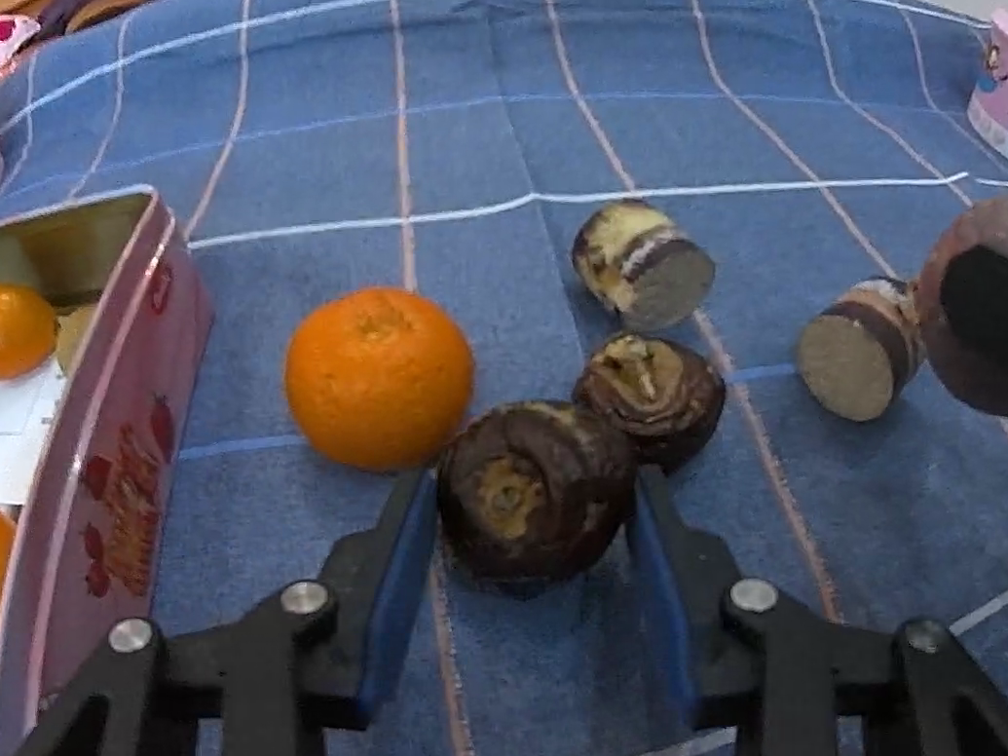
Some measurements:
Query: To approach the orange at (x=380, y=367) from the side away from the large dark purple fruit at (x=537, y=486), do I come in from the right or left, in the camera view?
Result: left
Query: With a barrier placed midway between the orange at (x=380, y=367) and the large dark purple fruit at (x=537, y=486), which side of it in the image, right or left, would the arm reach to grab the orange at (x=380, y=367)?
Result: left
